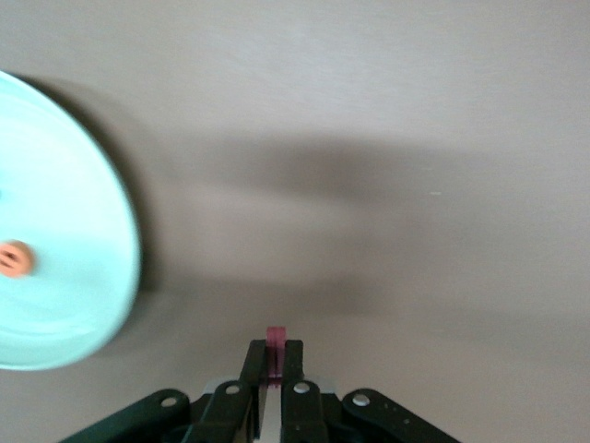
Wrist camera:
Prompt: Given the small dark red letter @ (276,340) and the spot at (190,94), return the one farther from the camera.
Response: Measured from the camera, the farther of the small dark red letter @ (276,340) and the spot at (190,94) is the spot at (190,94).

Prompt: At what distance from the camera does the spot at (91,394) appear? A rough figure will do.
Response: From the viewpoint of this photo, the spot at (91,394) is 280 millimeters away.

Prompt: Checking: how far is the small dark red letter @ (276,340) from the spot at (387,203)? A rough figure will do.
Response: The spot at (387,203) lies at a distance from the small dark red letter @ (276,340) of about 109 millimeters.

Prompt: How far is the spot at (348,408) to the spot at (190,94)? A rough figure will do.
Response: The vector from the spot at (348,408) to the spot at (190,94) has a length of 182 millimeters.

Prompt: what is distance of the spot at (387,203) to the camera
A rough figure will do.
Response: The distance between the lens and the spot at (387,203) is 217 millimeters.

